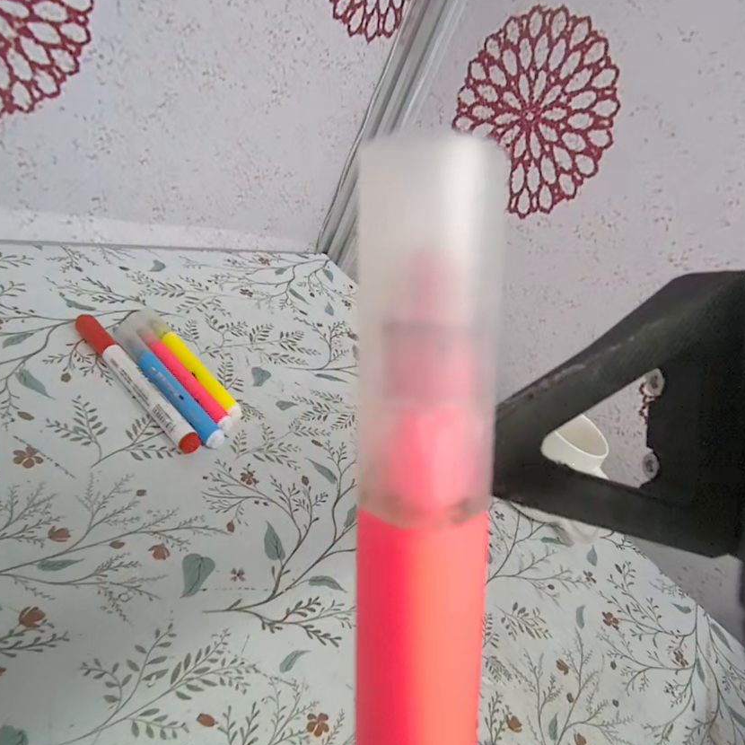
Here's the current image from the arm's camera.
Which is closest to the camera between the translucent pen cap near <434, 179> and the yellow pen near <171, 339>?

translucent pen cap

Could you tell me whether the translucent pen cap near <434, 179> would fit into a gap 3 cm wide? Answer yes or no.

yes

